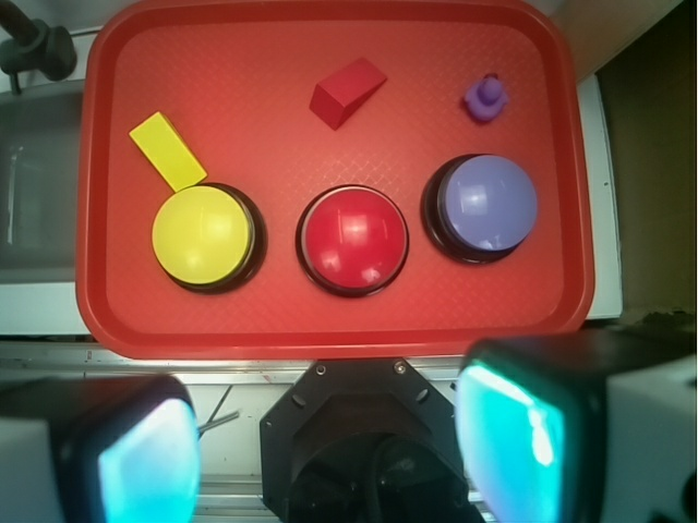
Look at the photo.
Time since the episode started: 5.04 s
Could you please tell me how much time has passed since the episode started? 5.04 seconds
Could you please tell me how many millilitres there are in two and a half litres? There are 2,500 millilitres in two and a half litres.
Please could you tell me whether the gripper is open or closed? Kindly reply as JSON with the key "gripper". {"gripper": "open"}
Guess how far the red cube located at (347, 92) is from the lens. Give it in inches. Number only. 10.9
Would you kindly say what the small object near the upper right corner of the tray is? It is a small purple toy that looks like a duck.
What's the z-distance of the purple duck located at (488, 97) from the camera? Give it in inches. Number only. 10.9
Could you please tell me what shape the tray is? The tray is a rectangle with rounded corners.
